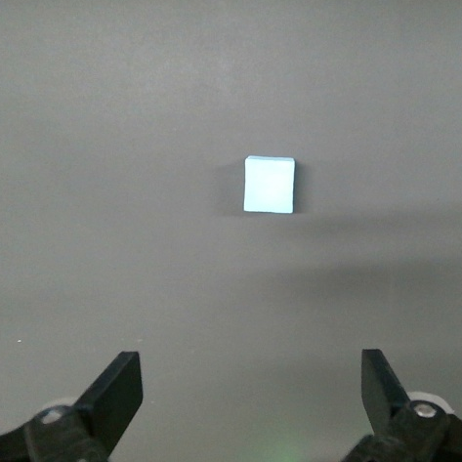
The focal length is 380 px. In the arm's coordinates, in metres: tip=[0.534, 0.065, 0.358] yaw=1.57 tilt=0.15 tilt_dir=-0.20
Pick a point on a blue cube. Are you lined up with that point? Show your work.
Blue cube: pixel (270, 186)
Going straight down, the gripper lands at: (276, 214)
Gap right in the picture ≈ -0.005 m
Gap up in the picture ≈ 0.046 m
Picture right, in the arm's axes = (cos(yaw), sin(yaw)) = (cos(1.57), sin(1.57)) = (0.001, 1.000)
Picture up, in the arm's axes = (-sin(yaw), cos(yaw)) = (-1.000, 0.001)
Move = gap right × picture right + gap up × picture up = -0.005 × (0.001, 1.000) + 0.046 × (-1.000, 0.001) = (-0.046, -0.005) m
Target = tip + move = (0.534, 0.065) + (-0.046, -0.005) = (0.488, 0.060) m
Distance to move = √((-0.046)² + (-0.005)²) = 0.046 m
Lined up (within 0.02 m)? 0.046 ≥ 0.02, so no
